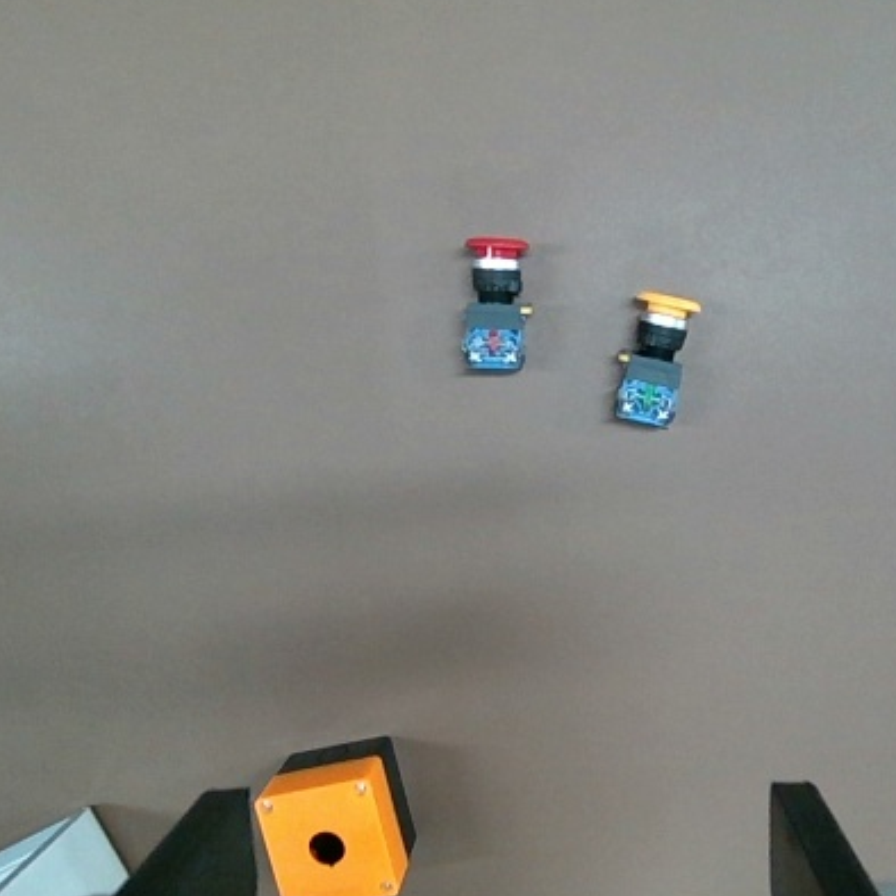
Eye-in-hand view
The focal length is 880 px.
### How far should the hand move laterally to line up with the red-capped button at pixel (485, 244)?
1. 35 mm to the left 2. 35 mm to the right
1

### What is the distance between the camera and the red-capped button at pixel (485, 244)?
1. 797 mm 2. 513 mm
2

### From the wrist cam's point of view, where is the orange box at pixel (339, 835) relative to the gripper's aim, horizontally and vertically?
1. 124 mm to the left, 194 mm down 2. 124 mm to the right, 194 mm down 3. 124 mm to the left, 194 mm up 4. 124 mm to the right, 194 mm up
1

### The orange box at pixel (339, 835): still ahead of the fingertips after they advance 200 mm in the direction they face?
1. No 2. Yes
2

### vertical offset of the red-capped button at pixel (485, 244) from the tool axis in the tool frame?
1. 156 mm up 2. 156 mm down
1

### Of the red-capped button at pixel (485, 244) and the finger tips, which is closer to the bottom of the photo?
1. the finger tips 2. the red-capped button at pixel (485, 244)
1

